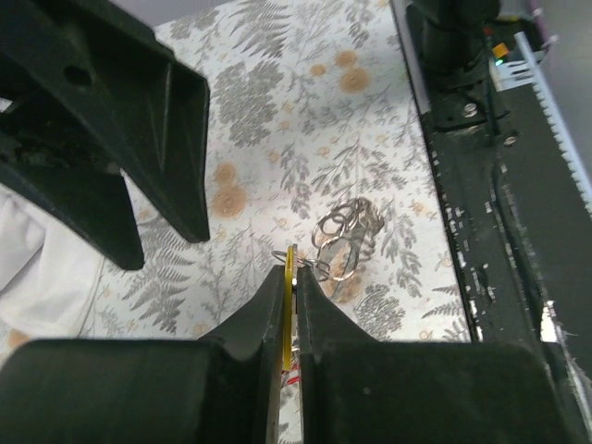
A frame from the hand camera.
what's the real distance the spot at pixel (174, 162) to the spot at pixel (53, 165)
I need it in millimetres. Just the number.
57

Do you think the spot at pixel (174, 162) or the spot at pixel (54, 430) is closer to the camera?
spot at pixel (54, 430)

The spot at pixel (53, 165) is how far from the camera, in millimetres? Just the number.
162

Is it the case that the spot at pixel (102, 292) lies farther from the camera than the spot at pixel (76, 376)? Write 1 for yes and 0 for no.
1

